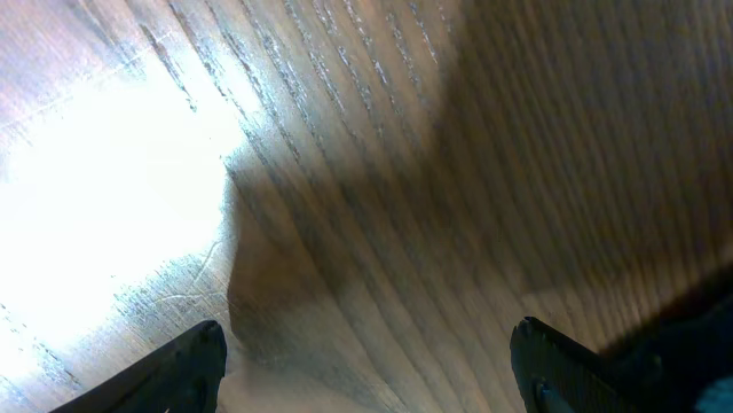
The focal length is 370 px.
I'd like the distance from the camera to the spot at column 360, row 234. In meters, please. 0.098m
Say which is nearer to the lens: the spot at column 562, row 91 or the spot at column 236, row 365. the spot at column 562, row 91
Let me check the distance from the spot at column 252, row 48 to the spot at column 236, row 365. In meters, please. 0.087m
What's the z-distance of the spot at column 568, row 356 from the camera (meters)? 0.073m
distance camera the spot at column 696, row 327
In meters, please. 0.116m
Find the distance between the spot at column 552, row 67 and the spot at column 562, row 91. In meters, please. 0.006m
